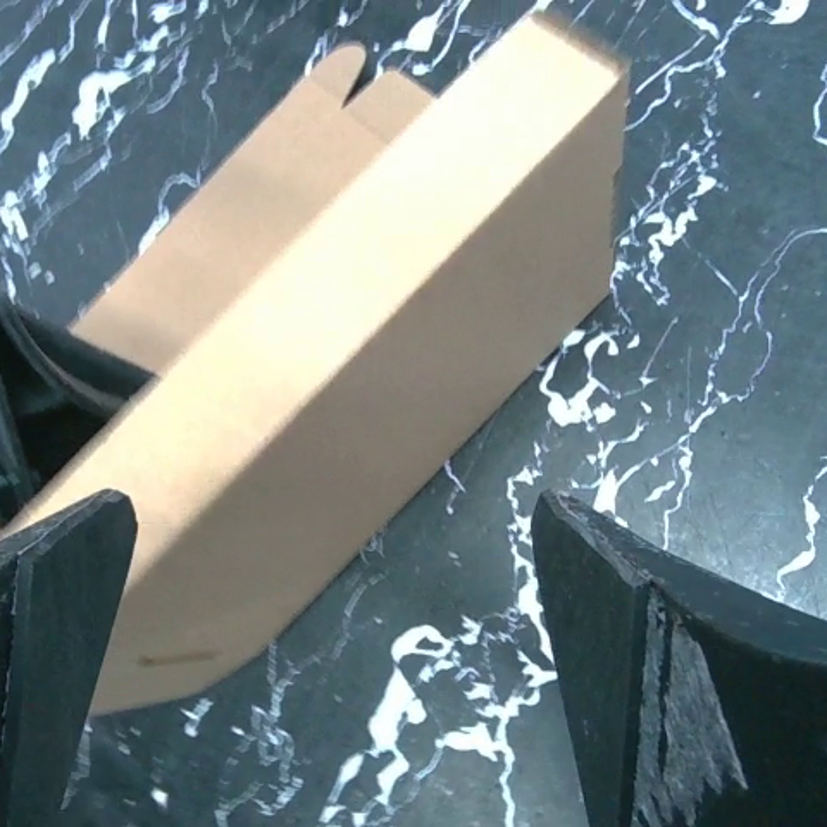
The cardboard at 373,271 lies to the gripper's right.
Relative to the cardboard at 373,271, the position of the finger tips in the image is lower.
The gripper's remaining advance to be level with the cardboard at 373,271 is 6.0 centimetres.
